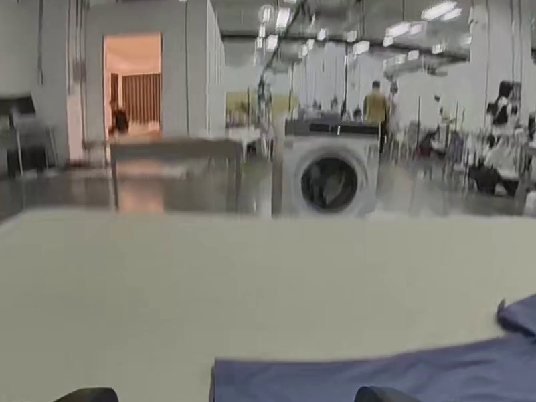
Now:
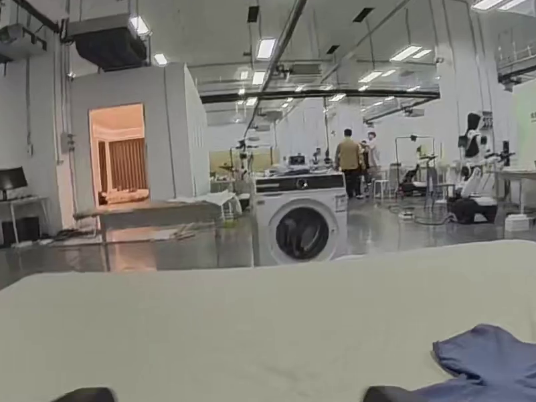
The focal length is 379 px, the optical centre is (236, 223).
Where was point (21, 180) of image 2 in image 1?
[29, 109]
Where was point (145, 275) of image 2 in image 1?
[164, 218]
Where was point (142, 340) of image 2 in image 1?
[167, 308]
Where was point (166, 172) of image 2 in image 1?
[180, 107]
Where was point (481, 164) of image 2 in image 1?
[508, 135]
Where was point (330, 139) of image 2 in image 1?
[350, 89]
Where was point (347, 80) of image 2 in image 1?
[373, 31]
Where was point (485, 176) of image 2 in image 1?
[509, 148]
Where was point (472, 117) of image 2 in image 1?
[504, 85]
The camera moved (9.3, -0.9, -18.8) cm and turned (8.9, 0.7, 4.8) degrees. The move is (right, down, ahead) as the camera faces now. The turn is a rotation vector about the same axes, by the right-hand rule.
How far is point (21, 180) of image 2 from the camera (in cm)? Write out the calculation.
Same point in image 1: (29, 109)
Lens distortion: too large to triangulate
Depth ≈ 570.4 cm
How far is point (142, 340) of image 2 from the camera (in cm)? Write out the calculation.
Same point in image 1: (167, 308)
Lens distortion: too large to triangulate
Depth ≈ 74.7 cm
